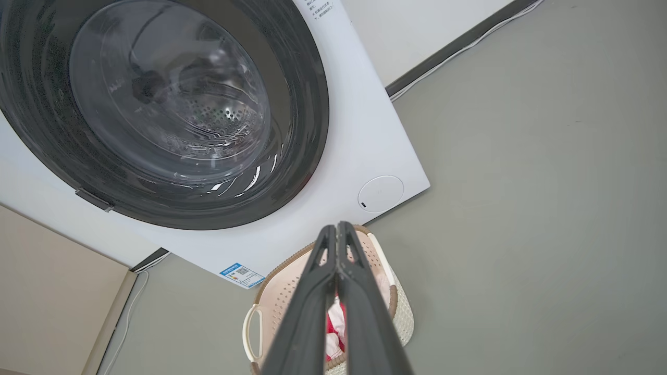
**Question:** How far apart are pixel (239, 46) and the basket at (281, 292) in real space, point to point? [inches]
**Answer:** 18.6 in

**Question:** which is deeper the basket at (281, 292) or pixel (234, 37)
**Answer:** the basket at (281, 292)

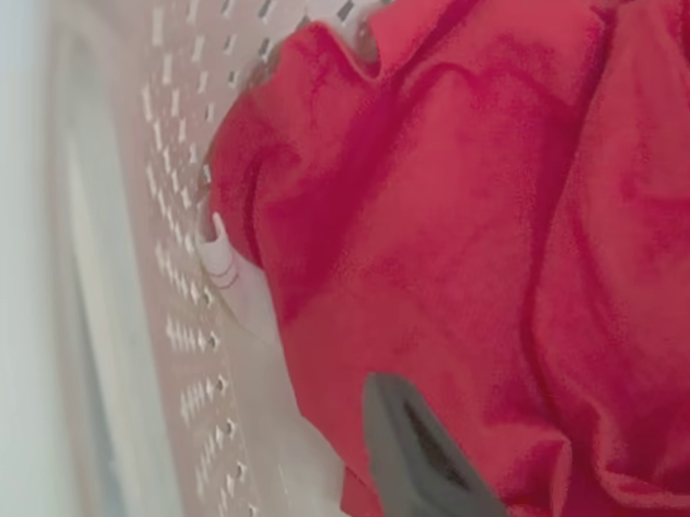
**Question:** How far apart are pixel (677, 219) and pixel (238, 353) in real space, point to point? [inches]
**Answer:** 4.1 in

